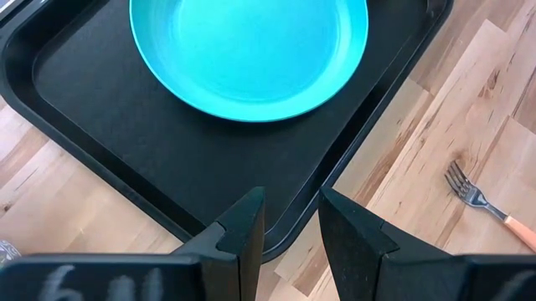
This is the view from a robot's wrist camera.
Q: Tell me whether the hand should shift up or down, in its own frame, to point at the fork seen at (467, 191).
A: down
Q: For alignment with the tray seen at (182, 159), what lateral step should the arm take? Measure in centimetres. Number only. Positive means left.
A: 10.2
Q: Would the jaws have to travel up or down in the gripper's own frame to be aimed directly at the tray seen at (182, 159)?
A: down
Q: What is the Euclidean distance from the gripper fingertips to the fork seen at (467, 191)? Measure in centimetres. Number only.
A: 30.6
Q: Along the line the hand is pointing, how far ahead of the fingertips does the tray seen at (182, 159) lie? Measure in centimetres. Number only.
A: 17.0
